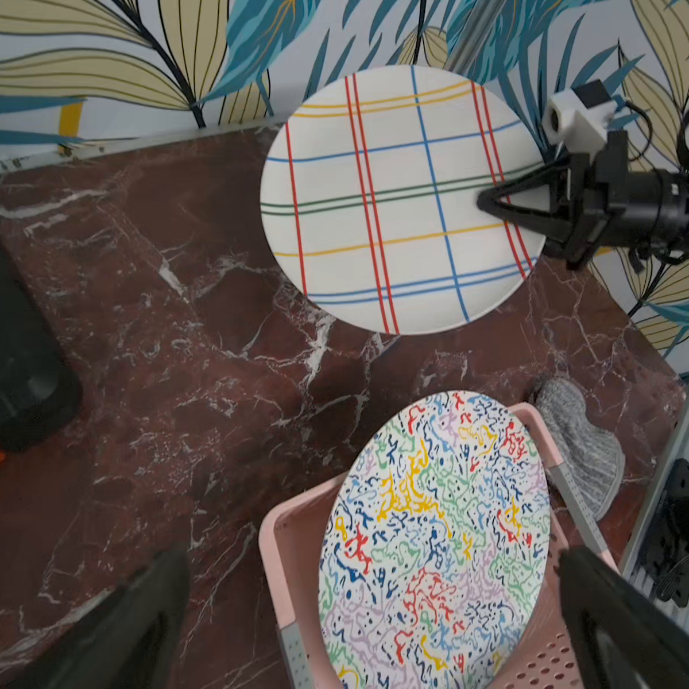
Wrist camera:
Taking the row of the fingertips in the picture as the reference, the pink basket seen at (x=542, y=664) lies below it.
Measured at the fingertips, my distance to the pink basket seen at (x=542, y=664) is 36.4 cm.
